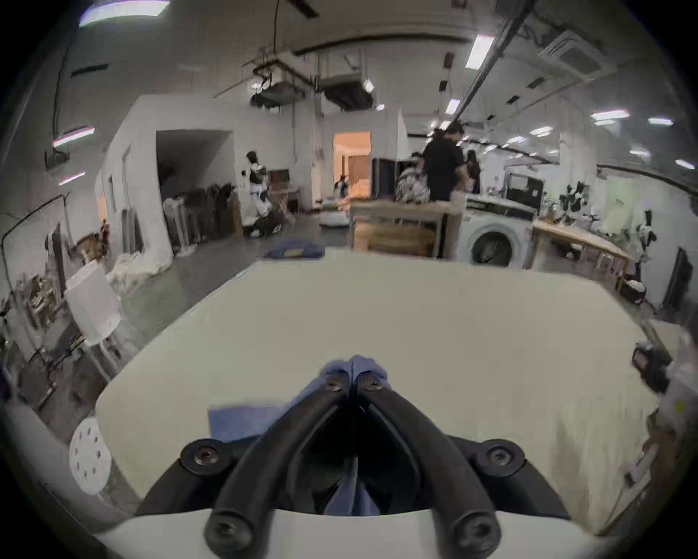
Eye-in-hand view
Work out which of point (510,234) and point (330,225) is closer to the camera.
Point (510,234) is closest.
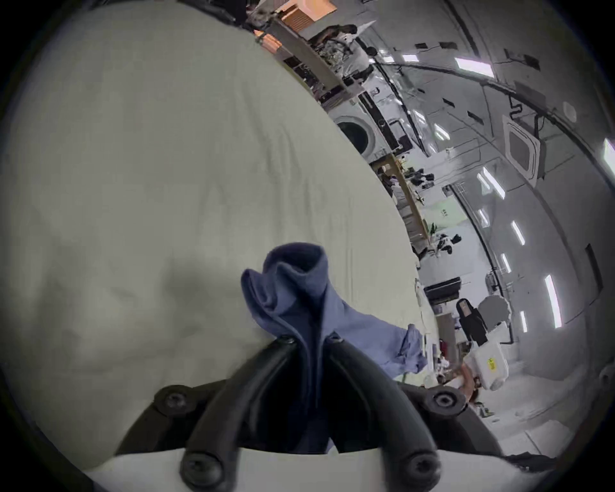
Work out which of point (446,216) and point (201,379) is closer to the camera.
Point (201,379) is closest.
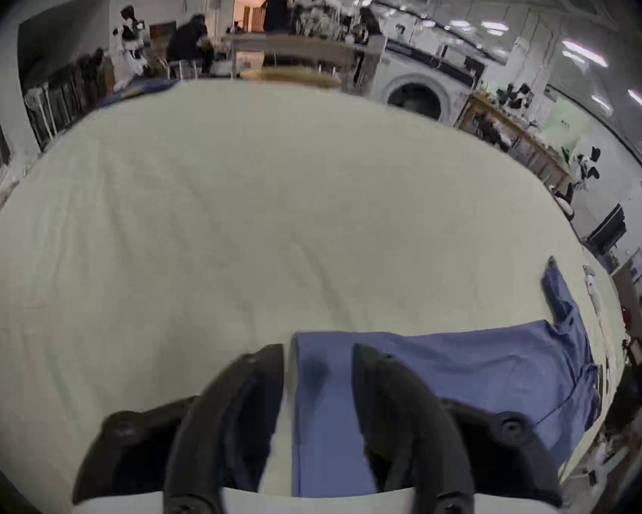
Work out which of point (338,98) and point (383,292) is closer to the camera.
Point (383,292) is closest.
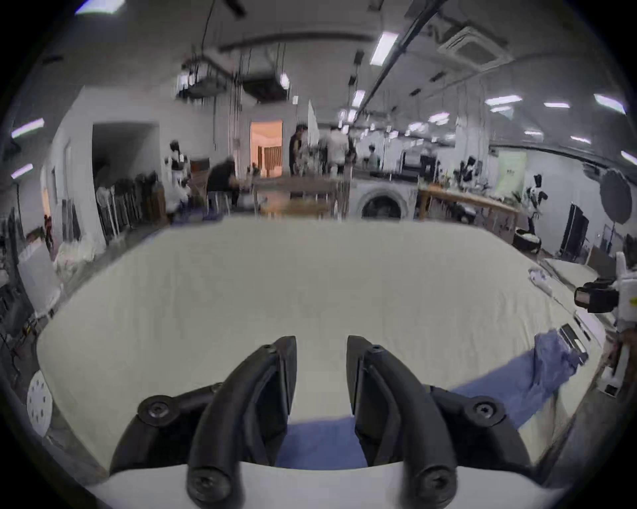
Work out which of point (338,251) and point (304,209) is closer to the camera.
Point (338,251) is closest.
